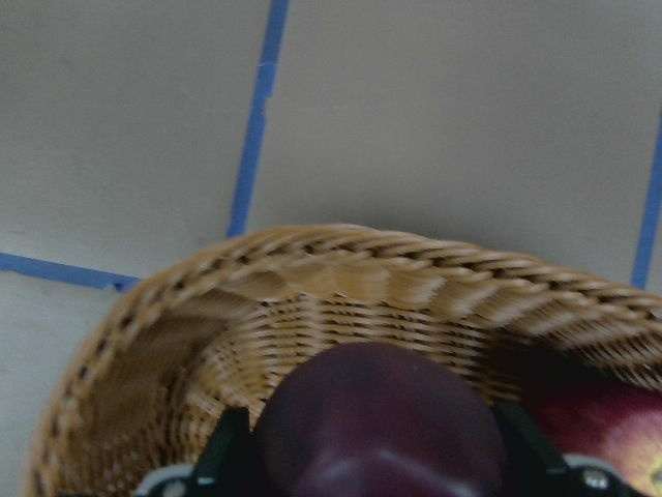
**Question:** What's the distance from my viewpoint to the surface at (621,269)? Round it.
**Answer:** 28 centimeters

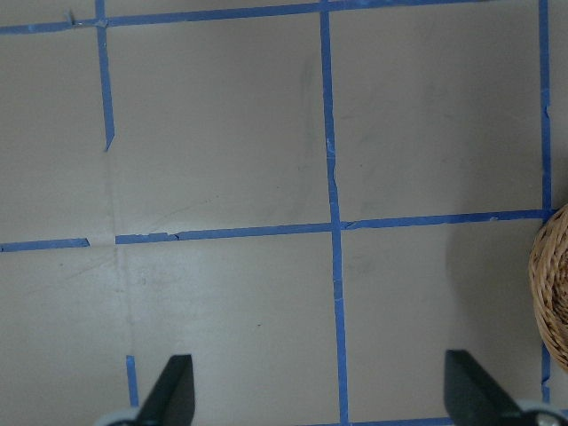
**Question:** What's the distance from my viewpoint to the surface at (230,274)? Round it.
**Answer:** 47 centimeters

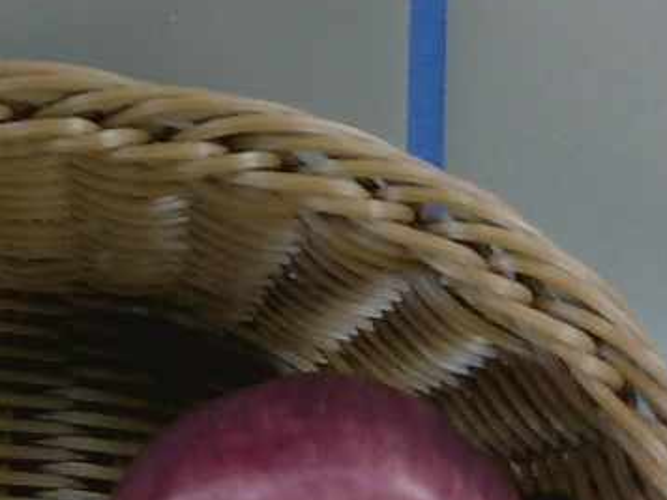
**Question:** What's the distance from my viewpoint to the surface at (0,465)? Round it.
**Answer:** 19 centimeters

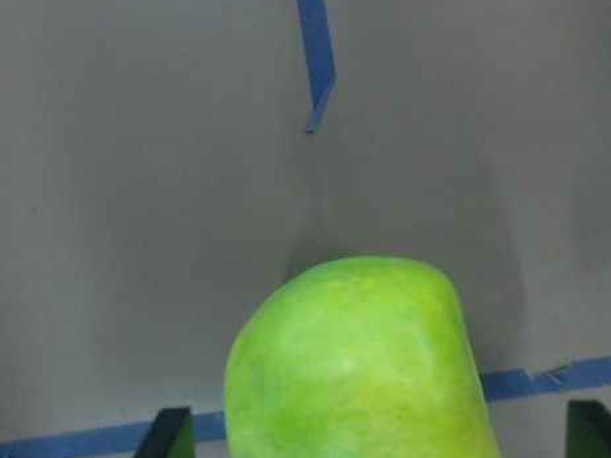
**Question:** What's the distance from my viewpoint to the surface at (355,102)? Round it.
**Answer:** 22 centimeters

